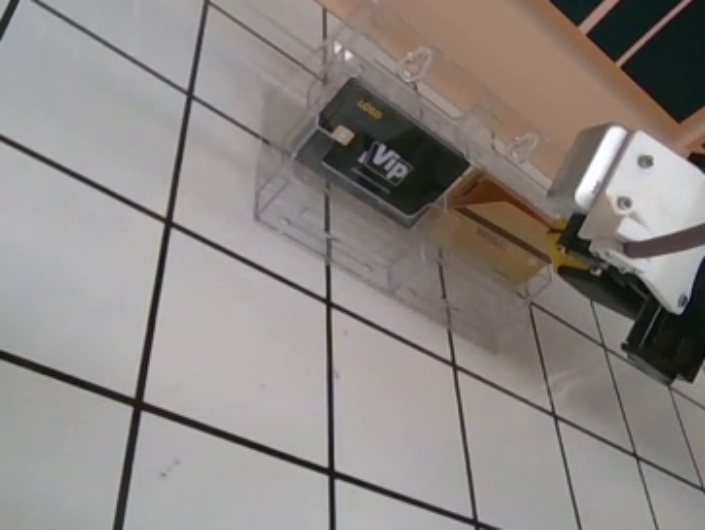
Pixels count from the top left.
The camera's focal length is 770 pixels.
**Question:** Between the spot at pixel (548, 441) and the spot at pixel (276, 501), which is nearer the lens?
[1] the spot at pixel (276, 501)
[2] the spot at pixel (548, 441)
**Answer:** [1]

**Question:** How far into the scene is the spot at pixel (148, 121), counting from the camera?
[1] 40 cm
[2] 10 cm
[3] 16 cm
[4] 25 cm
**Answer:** [1]

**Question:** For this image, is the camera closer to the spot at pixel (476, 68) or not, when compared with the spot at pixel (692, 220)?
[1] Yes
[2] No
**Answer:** [2]

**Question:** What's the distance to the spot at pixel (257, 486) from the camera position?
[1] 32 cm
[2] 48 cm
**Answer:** [1]

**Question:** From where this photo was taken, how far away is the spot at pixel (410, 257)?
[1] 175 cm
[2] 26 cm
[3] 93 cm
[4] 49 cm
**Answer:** [4]

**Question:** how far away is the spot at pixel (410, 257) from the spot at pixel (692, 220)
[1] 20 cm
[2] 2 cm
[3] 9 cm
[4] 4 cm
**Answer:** [1]

